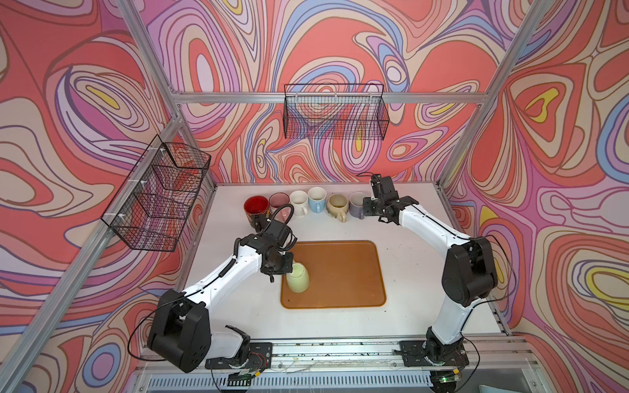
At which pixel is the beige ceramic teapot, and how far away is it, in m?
(337, 203), 1.110 m
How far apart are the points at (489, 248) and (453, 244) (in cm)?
6.8
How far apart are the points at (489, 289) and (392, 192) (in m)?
0.338
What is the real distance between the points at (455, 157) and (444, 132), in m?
0.141
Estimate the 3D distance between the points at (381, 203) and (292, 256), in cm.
32.6
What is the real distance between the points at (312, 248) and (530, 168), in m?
0.776
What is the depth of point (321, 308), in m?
0.835
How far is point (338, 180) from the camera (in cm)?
126.8
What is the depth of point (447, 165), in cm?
119.5
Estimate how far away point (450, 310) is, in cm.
58.3
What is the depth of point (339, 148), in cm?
111.9
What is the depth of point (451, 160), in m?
1.147
